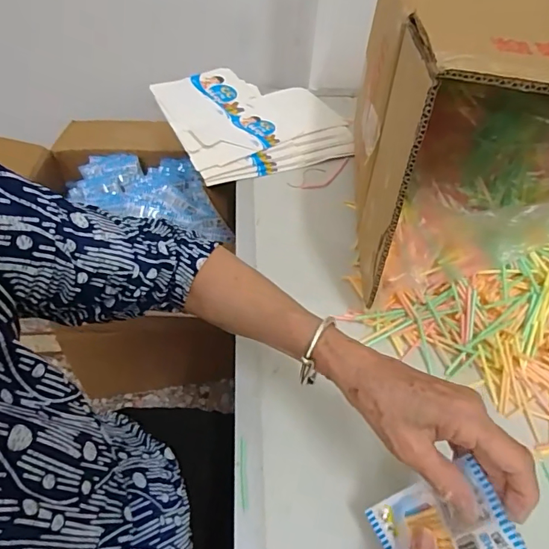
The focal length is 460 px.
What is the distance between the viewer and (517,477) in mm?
278

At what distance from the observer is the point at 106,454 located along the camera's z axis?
34.1cm

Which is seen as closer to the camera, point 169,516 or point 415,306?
point 169,516

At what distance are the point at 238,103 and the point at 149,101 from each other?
510mm

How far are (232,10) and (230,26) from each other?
3.5cm

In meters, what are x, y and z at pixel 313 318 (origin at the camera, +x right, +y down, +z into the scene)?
(0.029, 0.034, 0.351)

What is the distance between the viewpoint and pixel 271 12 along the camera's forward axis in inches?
40.92

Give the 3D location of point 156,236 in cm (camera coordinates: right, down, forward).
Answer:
(-9.8, -3.1, 37.6)

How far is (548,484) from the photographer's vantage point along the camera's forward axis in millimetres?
411

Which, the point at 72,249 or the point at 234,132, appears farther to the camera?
the point at 234,132

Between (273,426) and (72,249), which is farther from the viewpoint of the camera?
(273,426)

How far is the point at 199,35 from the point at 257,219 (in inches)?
27.54

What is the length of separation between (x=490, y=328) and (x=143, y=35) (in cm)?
105.0

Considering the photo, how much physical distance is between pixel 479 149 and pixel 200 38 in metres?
0.82

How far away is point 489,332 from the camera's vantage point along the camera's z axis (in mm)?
486

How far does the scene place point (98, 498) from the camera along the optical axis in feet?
1.05

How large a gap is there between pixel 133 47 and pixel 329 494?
1.11 m

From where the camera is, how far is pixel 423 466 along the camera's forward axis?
0.952ft

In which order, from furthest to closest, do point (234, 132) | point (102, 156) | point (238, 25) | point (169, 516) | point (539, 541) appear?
point (238, 25) → point (102, 156) → point (234, 132) → point (169, 516) → point (539, 541)

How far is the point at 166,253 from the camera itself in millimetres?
376

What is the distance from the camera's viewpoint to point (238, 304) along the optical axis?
0.37 m

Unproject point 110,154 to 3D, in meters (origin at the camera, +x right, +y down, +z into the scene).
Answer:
(-0.323, -0.236, 0.894)

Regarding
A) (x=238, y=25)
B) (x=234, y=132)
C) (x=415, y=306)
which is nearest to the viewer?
(x=415, y=306)
